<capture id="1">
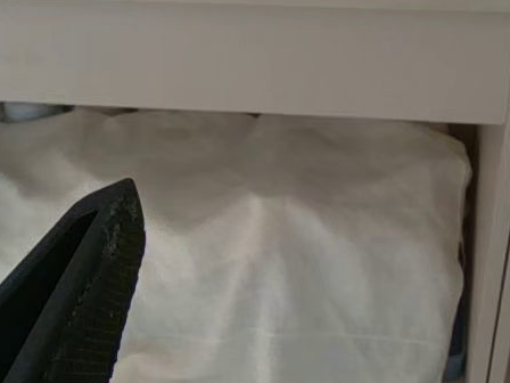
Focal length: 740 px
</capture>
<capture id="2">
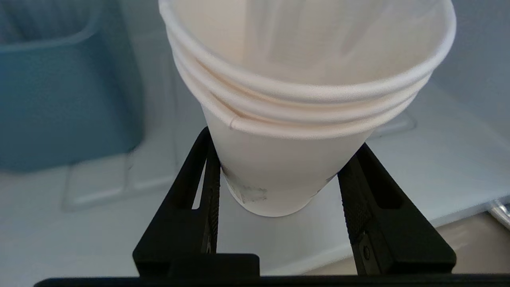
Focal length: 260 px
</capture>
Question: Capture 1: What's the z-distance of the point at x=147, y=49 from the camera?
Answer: 574 millimetres

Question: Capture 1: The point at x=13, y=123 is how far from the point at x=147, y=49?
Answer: 474 millimetres

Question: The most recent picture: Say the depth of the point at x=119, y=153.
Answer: 165 millimetres

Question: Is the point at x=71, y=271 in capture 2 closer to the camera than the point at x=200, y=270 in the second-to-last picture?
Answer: yes

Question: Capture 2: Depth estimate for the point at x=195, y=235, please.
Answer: 77 millimetres

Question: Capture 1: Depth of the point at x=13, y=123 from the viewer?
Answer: 992 millimetres

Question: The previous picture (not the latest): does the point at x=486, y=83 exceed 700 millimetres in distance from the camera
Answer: no

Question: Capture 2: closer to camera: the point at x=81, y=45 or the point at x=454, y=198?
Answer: the point at x=81, y=45

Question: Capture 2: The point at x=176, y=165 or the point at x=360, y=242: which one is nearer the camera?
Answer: the point at x=360, y=242

